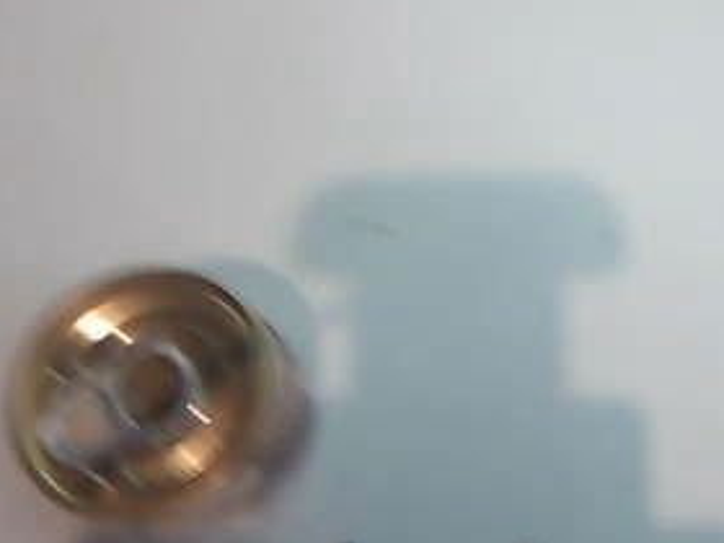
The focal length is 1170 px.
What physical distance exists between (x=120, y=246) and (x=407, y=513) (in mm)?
109

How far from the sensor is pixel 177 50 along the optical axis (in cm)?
35.7

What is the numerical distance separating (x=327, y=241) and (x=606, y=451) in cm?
9.7

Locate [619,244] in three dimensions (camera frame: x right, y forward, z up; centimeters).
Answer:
(7.3, 32.9, 0.7)

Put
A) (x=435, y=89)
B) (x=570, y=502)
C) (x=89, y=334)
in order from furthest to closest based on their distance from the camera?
(x=435, y=89), (x=570, y=502), (x=89, y=334)

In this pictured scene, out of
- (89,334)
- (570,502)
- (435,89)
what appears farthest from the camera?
(435,89)

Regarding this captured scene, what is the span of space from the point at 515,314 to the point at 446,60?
0.079 metres

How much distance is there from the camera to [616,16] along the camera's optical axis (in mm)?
344

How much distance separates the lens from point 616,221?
0.331 m

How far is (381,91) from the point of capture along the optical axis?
0.347 meters

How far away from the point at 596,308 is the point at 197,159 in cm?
12.2

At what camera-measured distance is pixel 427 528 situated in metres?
0.320

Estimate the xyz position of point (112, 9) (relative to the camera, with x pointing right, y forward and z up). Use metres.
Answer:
(-0.074, 0.363, 0.079)

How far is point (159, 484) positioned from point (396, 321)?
92mm

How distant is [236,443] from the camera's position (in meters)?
0.260

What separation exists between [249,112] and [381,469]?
10.9 cm

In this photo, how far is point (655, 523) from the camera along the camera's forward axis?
1.025ft

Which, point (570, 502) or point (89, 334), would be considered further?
point (570, 502)

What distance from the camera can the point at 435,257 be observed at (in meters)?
0.335

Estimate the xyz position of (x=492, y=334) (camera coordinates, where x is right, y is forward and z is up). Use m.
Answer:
(0.036, 0.328, -0.018)

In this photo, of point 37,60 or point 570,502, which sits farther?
point 37,60

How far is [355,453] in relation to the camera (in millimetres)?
326

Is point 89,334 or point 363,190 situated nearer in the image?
point 89,334
